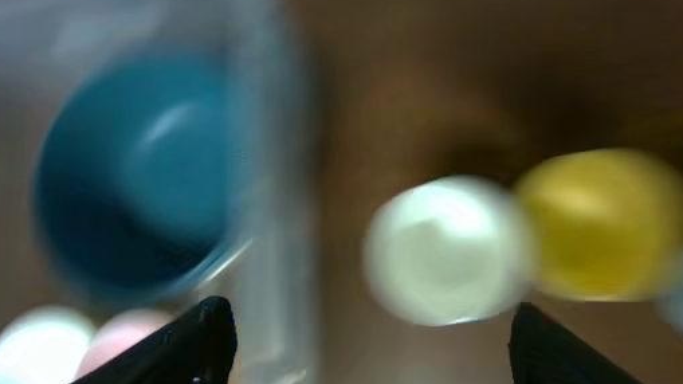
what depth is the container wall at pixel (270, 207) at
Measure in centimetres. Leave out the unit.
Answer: 33.2
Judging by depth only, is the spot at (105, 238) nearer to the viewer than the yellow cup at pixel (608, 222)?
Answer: no
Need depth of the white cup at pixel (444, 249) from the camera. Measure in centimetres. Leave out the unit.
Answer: 24.1
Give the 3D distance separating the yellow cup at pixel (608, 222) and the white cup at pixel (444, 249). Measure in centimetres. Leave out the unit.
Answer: 8.9
